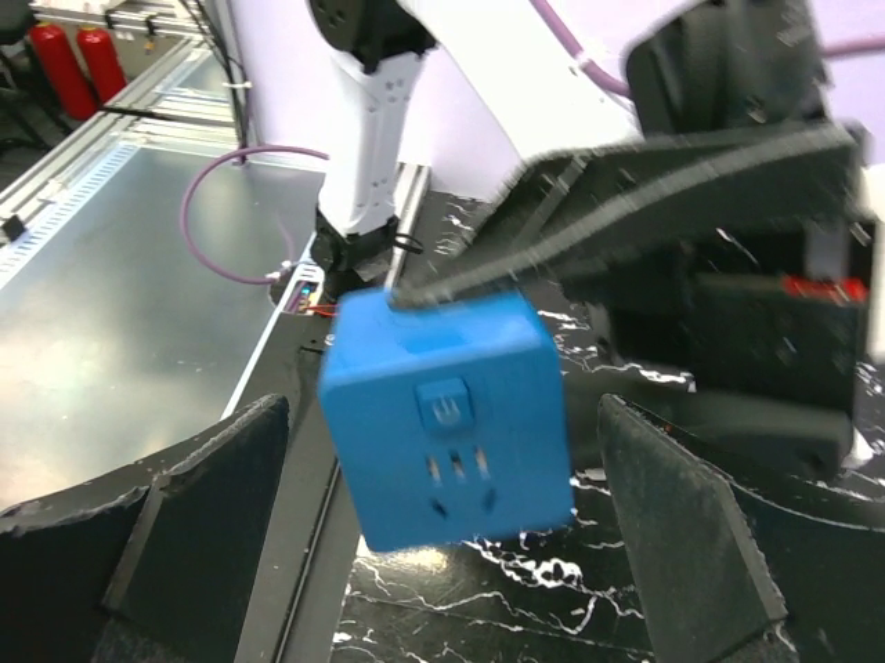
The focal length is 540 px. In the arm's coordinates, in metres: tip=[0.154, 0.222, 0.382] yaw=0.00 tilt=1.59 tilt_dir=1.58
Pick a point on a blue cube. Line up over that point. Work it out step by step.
Blue cube: pixel (444, 401)
Spot straight below the gripper: (441, 407)
Error right in the image: about -0.001 m
Error up in the image: about -0.010 m
Image right, in the arm's axes = (cos(yaw), sin(yaw)) = (cos(0.00), sin(0.00)) = (1.000, 0.000)
Image up, in the arm's axes = (-sin(yaw), cos(yaw)) = (0.000, 1.000)
Move = error right * image right + error up * image up = -0.001 * (1.000, 0.000) + (-0.010) * (0.000, 1.000) = (-0.001, -0.010) m
New position = tip + move = (0.154, 0.222) + (-0.001, -0.010) = (0.153, 0.212) m
Distance to move = sqrt((-0.001)^2 + (-0.010)^2) = 0.010 m
Lined up before the move (within 0.02 m)? 0.010 < 0.02, so yes
